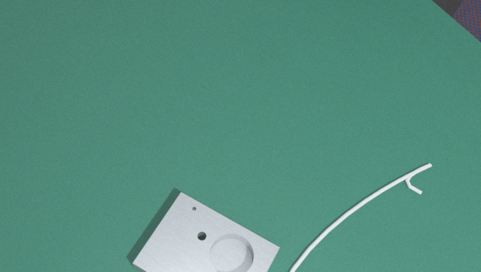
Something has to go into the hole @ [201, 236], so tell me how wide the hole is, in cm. 1 cm
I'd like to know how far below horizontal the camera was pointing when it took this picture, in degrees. 59°
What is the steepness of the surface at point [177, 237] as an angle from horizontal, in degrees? 0°
